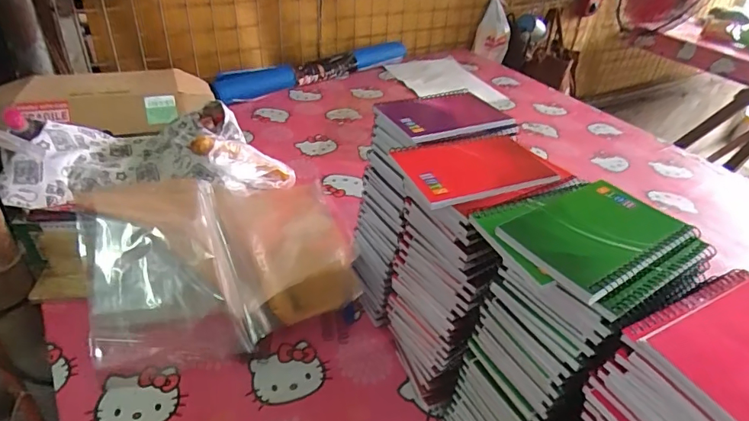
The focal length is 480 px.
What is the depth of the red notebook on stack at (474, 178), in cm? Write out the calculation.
Edges: (408, 194), (553, 169)
True size ~ 13.2 cm
Size in the image = sqrt((553 - 408)**2 + (194 - 169)**2) = 147 px
Depth = focal length * true size / size in the image = 480 * 13.2 / 147 = 43.1 cm
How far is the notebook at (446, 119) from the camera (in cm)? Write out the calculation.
Edges: (382, 128), (502, 111)
True size ~ 13.1 cm
Size in the image = sqrt((502 - 382)**2 + (128 - 111)**2) = 121 px
Depth = focal length * true size / size in the image = 480 * 13.1 / 121 = 52.0 cm
